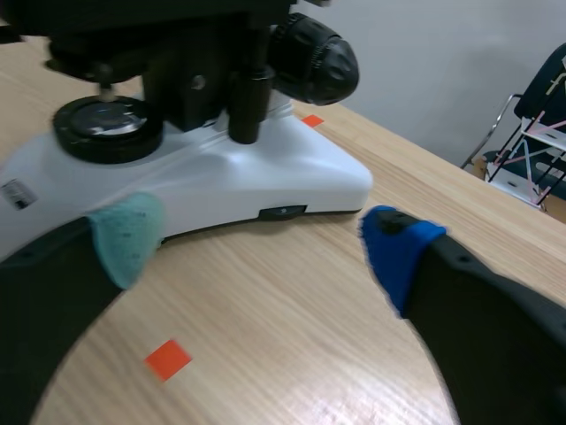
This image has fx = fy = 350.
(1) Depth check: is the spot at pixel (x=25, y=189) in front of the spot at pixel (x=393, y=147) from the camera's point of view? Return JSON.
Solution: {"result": true}
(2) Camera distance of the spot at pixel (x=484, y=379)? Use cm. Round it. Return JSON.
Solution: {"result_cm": 8}
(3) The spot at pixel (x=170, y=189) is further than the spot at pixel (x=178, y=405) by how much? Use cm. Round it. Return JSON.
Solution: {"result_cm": 4}
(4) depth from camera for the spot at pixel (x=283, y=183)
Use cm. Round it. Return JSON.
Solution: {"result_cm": 28}
